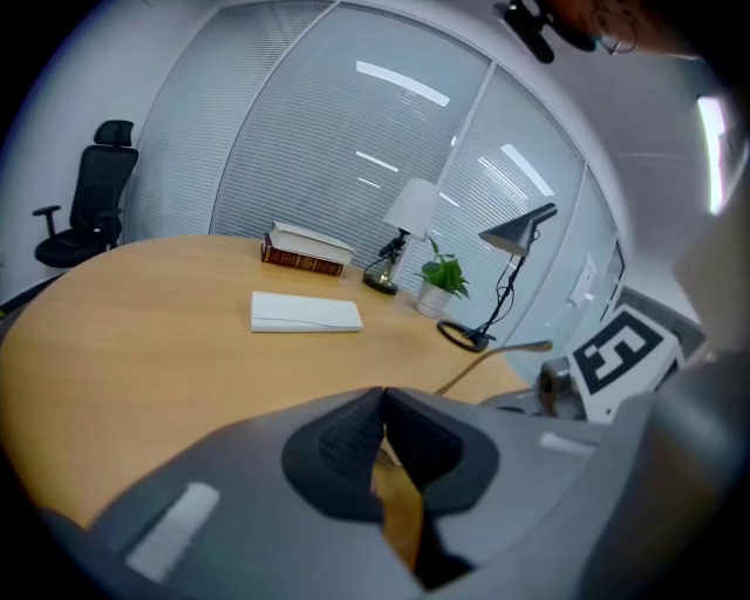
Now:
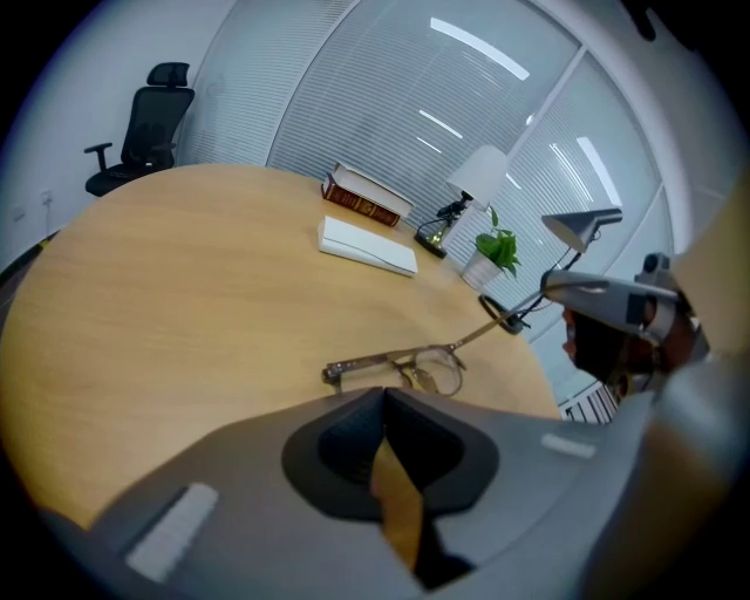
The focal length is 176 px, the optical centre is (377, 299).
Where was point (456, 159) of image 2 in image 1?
[393, 192]
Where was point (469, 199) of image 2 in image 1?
[407, 234]
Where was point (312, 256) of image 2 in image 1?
[244, 338]
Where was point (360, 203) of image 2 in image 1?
[300, 260]
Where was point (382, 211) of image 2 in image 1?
[324, 263]
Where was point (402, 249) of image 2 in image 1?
[343, 305]
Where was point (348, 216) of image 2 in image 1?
[287, 278]
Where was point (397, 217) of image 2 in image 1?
[341, 266]
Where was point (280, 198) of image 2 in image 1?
[215, 272]
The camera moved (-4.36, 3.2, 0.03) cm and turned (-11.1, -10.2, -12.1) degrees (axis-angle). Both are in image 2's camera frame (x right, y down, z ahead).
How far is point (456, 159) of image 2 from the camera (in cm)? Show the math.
Match in image 1: (393, 192)
Lens distortion: too large to triangulate
Depth by eye ~ 64.7 cm
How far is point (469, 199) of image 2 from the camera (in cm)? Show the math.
Match in image 1: (407, 234)
Lens distortion: too large to triangulate
Depth by eye ~ 47.3 cm
